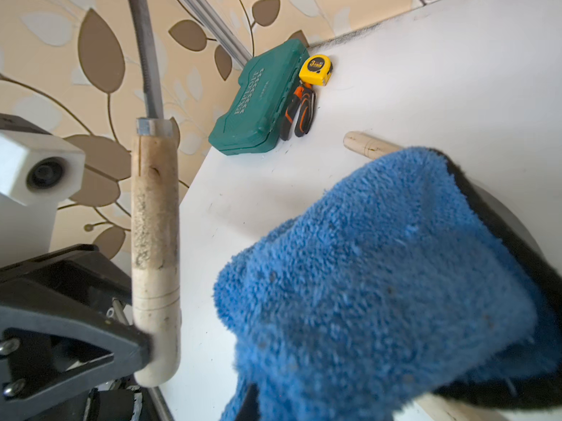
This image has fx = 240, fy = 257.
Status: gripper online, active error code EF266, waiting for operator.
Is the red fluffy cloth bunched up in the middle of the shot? The fluffy cloth there is blue, not red.
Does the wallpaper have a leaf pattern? Yes, it does.
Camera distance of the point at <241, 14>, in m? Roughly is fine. About 0.61 m.
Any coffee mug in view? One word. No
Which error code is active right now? EF266
